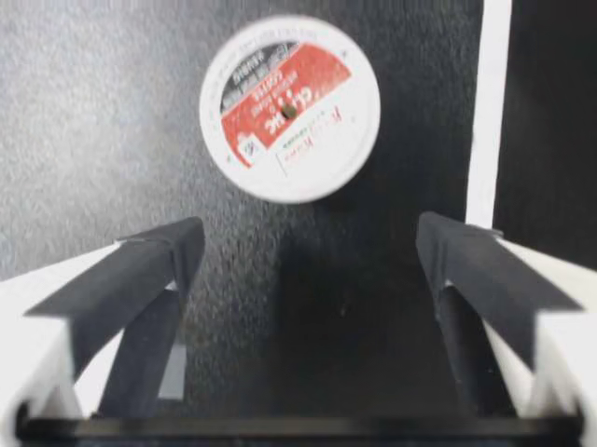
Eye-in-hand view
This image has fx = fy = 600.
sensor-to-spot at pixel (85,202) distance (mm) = 209
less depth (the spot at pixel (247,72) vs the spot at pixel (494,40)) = spot at pixel (247,72)
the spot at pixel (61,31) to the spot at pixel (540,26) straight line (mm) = 164
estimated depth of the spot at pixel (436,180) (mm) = 202
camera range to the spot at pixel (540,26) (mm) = 197
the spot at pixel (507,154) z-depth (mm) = 199
